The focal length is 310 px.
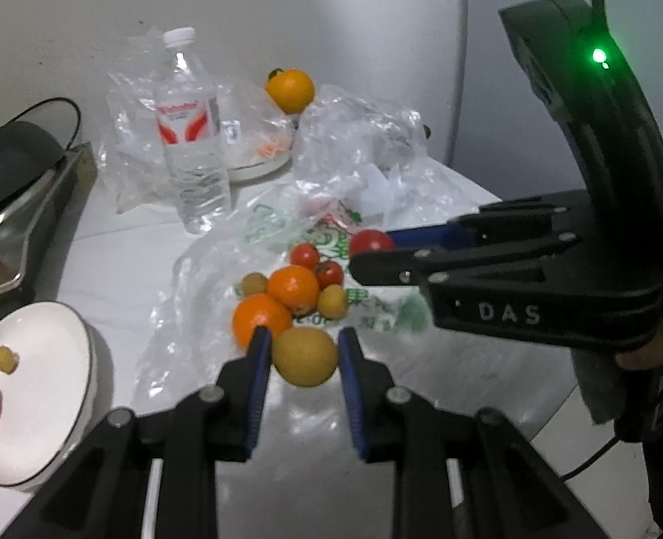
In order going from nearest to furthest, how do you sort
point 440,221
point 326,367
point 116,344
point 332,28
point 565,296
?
point 565,296 < point 326,367 < point 116,344 < point 440,221 < point 332,28

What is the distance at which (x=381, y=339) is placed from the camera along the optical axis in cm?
22.9

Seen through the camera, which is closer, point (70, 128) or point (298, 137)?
point (298, 137)

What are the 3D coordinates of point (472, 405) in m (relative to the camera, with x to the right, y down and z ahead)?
(0.099, 0.093, 0.183)

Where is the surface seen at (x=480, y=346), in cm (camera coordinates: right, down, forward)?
(11.9, 6.1, 22.0)

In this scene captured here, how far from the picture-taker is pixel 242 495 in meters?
0.136

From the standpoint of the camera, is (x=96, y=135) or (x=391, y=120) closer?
(x=391, y=120)

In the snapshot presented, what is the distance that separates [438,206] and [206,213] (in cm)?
25.7

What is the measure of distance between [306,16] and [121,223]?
558 mm

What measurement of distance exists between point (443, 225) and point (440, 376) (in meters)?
0.110

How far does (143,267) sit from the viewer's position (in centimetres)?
28.0

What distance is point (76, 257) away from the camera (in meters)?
0.285

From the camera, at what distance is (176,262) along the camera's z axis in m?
0.203

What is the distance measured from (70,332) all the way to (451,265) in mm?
275

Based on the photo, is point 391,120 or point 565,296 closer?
point 565,296

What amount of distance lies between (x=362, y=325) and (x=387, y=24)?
73.5cm

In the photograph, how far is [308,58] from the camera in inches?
22.17

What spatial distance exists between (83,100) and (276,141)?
43.4 cm

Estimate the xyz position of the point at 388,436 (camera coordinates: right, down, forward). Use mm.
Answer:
(15, 42, 69)

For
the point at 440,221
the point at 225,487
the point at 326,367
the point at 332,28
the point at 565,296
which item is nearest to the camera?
the point at 565,296

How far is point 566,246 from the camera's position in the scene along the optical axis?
0.285ft

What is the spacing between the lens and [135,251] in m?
0.300

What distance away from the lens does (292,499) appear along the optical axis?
13.8 cm
